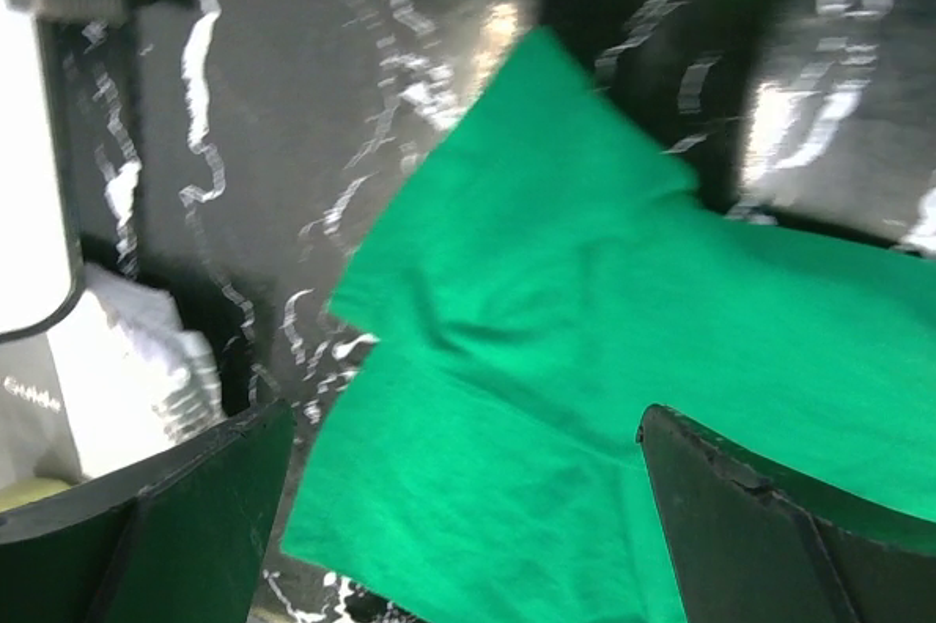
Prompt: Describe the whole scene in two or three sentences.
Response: A bright green piece of fabric, possibly a garment, lies spread with a few creases on a black surface with white marble-like veining. Two dark gripper fingers reach in from the bottom of the view. At the left edge are a white object with a dark rim, some crumpled pale material and a grey item with the word "Guide" on it.

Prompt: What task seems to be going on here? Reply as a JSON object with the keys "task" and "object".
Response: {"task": "handling or folding fabric", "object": "green cloth"}

Prompt: Check whether the green cloth seen at (600, 343) sits less than 5 cm away from the jaw tips.
Response: nope

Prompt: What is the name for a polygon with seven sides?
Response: A heptagon

